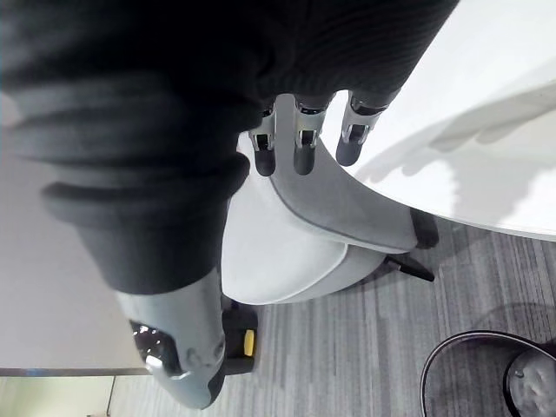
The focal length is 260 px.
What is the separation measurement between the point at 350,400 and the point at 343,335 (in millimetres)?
200

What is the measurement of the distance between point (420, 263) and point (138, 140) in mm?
911

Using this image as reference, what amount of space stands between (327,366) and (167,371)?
1.106m

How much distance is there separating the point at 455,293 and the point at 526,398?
0.254 metres

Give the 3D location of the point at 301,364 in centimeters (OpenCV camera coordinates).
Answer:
(13.8, 63.7, 114.7)

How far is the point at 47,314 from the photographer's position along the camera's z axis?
122.0 cm

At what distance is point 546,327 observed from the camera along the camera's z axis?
54.2 cm

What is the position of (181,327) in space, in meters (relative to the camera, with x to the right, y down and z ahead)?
(-0.022, 0.027, 0.067)

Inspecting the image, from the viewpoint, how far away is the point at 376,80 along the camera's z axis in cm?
6.7

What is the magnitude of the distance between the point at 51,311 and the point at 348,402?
52.94 inches

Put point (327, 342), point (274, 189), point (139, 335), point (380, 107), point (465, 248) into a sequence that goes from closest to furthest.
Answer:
point (139, 335), point (380, 107), point (274, 189), point (465, 248), point (327, 342)

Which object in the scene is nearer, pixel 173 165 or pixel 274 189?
pixel 173 165

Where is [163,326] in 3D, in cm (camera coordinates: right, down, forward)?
(-2.6, 2.7, 6.5)

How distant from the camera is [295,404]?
112.1 centimetres

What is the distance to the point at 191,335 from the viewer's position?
69 millimetres

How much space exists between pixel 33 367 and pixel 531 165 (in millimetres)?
1718

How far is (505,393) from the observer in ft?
1.935

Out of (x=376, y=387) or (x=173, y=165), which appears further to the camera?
(x=376, y=387)

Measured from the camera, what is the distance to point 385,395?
0.793 m

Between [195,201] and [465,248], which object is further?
[465,248]

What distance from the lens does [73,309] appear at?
4.174 ft

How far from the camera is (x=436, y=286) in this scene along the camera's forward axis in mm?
755

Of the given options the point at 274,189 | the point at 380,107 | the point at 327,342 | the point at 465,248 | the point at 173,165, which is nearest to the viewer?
the point at 173,165
